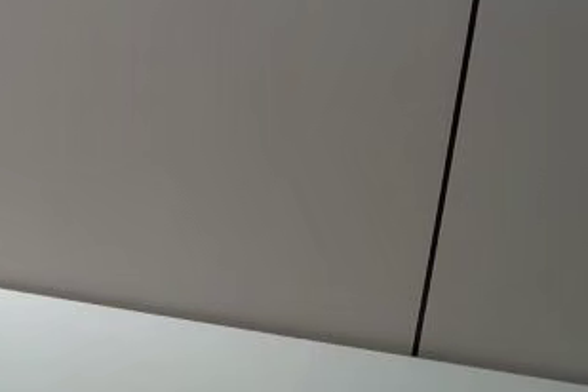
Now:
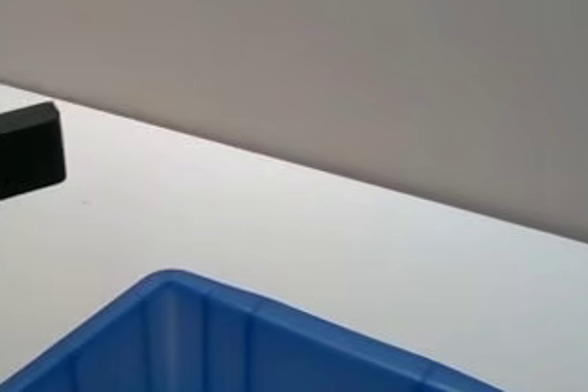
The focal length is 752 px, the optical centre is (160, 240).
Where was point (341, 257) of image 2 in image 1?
out of view
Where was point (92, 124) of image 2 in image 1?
out of view
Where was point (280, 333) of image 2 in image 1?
out of view
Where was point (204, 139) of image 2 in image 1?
out of view
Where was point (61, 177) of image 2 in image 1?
out of view
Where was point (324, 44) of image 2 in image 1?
out of view
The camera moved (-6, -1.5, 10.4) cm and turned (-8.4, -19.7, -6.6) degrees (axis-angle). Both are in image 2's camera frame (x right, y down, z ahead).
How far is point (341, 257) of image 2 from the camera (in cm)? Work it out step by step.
In image 1: out of view, so can't triangulate
Depth by eye ≈ 47.5 cm
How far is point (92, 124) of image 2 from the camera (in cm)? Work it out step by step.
In image 1: out of view, so can't triangulate
Depth by eye ≈ 66.8 cm
